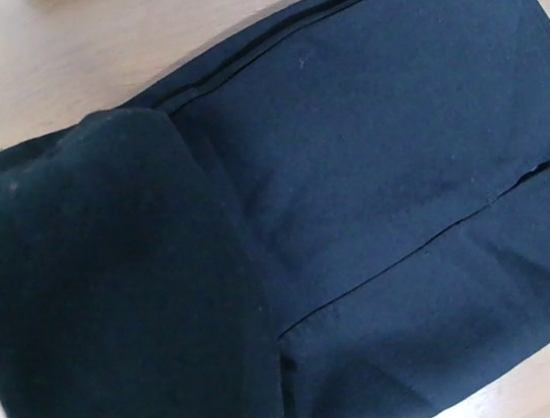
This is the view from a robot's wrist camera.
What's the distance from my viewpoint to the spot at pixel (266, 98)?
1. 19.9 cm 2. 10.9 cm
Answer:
1
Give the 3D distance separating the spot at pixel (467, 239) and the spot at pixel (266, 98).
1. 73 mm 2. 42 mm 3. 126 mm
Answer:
3
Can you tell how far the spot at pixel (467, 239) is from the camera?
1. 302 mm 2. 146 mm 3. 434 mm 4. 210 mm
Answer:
4
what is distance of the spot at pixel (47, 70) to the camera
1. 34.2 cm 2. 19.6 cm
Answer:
2
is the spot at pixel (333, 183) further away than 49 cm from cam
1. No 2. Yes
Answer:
1
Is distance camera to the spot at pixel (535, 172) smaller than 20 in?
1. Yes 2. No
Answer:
1
